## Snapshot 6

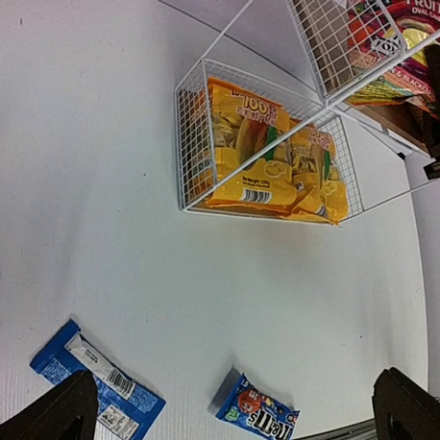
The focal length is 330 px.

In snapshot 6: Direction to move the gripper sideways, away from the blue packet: right.
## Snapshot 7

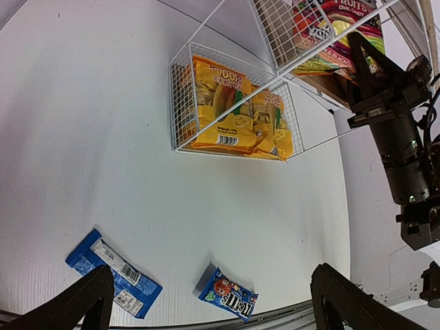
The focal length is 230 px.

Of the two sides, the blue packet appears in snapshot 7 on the left.
